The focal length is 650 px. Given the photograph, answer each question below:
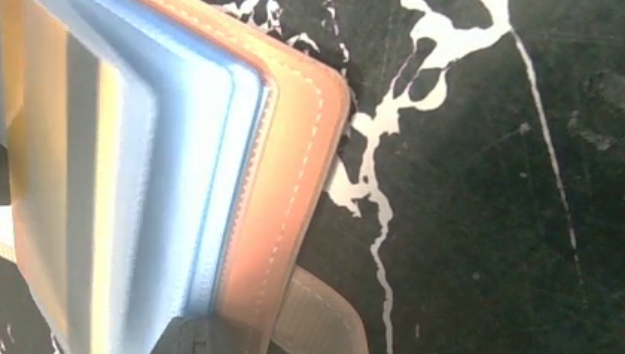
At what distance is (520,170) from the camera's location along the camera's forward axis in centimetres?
9.9

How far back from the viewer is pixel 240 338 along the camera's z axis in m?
0.135

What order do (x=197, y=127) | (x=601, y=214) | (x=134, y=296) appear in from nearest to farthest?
(x=601, y=214) → (x=197, y=127) → (x=134, y=296)

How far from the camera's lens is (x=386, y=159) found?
4.34 inches

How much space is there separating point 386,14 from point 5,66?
91 millimetres

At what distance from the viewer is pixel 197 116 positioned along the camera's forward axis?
11.6 cm

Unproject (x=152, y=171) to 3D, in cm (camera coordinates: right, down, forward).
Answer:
(-3.1, -0.1, 12.5)

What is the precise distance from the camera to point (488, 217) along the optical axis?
104mm

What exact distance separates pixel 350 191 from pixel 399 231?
1.1cm

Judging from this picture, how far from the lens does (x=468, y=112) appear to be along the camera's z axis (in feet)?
0.328

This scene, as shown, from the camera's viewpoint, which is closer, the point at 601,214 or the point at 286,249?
the point at 601,214

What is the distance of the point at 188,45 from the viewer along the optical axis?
11.3cm

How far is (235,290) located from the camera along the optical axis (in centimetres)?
13.2

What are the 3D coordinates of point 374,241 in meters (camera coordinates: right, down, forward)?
(0.011, 0.012, 0.117)

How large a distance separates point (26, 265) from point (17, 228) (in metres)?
0.011

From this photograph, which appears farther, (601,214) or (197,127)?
(197,127)

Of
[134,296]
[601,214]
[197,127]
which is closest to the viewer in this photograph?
[601,214]

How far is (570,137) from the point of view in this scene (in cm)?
9.3

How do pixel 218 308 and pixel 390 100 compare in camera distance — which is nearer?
pixel 390 100

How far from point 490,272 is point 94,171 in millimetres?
81

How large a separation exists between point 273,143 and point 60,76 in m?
0.051

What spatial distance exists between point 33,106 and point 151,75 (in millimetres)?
41

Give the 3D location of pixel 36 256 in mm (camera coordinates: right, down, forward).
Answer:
(-74, 21, 163)
